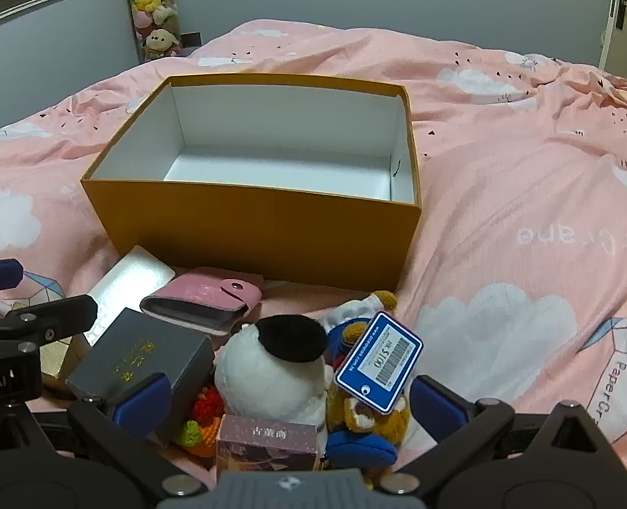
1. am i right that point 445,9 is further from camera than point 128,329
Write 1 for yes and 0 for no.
1
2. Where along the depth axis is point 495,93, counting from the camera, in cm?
63.2
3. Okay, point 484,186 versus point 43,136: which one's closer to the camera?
point 484,186
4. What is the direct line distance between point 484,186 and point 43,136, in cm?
55.3
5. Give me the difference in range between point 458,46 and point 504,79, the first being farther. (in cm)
30.2
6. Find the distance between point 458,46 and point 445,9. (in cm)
85.0
